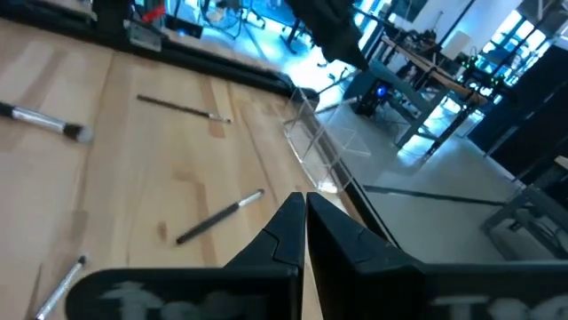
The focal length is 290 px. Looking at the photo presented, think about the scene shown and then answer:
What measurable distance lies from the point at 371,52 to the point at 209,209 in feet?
13.168

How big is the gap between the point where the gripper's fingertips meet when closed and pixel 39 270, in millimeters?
215

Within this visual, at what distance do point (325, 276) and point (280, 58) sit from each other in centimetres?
374.6

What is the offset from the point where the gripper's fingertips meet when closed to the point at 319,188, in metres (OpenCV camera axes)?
(0.044, 0.028, 0.323)

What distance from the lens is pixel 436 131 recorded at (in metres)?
3.359

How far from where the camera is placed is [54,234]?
226 mm

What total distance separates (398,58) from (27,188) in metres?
4.030

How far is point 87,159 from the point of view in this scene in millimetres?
293

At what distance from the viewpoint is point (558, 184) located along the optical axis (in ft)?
6.956

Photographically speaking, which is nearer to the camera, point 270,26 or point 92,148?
point 92,148

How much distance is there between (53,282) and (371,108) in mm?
3479

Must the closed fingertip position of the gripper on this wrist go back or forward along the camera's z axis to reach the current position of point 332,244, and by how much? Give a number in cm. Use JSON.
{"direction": "back", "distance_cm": 3.7}

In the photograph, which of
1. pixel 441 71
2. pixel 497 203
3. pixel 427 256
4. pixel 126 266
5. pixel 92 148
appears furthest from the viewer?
pixel 497 203

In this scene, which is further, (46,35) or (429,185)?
(429,185)

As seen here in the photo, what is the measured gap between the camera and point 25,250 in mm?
209

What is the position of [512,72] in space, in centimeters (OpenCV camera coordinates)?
(332.1, -122.3, 411.6)

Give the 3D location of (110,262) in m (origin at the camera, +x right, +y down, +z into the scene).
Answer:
(-0.137, 0.084, 0.228)

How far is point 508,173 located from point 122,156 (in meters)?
5.101

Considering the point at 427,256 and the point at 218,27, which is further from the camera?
the point at 218,27

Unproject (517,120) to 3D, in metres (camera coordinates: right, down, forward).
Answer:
(3.338, -0.523, 4.046)

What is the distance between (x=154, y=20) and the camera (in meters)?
0.528

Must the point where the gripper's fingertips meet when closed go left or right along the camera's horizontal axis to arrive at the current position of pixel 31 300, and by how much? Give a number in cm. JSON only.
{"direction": "left", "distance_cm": 17.6}

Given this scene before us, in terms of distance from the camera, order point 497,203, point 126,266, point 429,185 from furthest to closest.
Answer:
point 497,203
point 429,185
point 126,266

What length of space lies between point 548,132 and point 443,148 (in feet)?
4.572

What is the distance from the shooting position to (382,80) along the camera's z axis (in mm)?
3197

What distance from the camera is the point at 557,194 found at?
6.972 ft

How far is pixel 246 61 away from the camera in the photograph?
673mm
